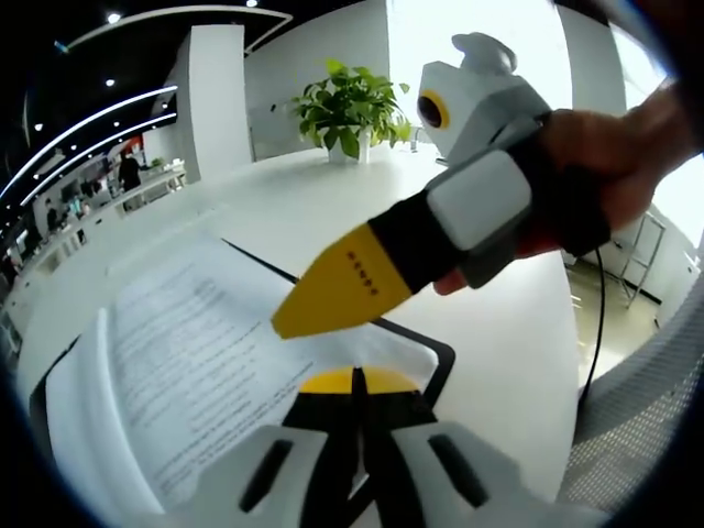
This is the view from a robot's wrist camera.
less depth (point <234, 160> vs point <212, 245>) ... point <212, 245>
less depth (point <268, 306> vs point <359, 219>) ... point <268, 306>
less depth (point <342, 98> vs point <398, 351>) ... point <398, 351>
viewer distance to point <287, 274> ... 0.211 metres
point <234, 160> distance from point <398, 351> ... 2.969 metres
